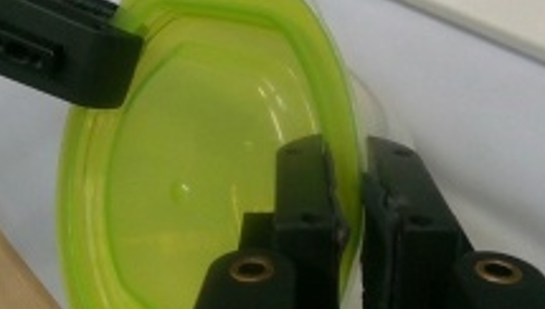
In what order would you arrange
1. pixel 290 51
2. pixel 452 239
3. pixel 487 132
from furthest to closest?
pixel 487 132 > pixel 290 51 > pixel 452 239

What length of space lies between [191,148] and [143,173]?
0.74 inches

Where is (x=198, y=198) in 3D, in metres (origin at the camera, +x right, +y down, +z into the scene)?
(-0.020, 0.012, 0.150)

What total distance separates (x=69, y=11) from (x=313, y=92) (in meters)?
0.07

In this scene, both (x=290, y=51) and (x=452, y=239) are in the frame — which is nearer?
(x=452, y=239)

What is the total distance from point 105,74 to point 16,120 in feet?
0.70

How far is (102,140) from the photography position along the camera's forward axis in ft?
0.53

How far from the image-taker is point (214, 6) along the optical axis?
130 mm

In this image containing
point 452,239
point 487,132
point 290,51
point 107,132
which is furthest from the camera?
point 487,132

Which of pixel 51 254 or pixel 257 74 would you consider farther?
pixel 51 254

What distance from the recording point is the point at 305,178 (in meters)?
0.09

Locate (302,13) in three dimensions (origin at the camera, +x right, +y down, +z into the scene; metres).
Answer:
(0.007, -0.031, 0.123)

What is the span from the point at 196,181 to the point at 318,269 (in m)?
0.08

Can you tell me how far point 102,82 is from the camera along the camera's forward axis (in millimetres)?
147

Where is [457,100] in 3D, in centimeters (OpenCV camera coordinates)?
(8.7, -2.6, 25.6)

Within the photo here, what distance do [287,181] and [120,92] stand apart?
0.07m

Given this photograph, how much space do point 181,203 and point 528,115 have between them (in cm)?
16.8

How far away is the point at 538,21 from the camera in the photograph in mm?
252

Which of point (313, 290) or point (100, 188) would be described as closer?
point (313, 290)

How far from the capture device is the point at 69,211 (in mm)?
165

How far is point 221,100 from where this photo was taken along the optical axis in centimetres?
14.4

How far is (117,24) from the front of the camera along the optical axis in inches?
5.70

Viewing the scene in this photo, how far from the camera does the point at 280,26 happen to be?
0.12 meters
